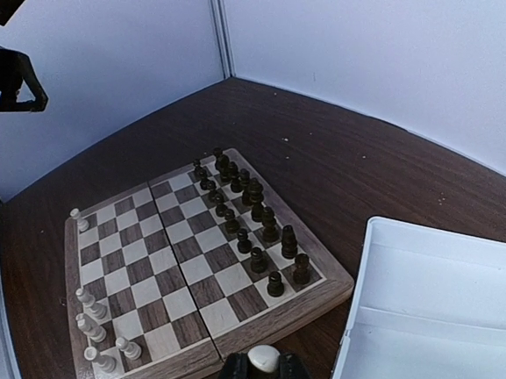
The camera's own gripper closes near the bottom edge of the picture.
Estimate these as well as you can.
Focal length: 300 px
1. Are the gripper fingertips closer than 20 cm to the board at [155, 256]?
No
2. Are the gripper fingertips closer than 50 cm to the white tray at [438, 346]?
Yes
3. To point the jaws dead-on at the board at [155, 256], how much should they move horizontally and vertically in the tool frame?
Left: 11.7 cm / down: 8.9 cm
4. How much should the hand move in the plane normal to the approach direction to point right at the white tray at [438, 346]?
Right: 16.9 cm / down: 12.4 cm
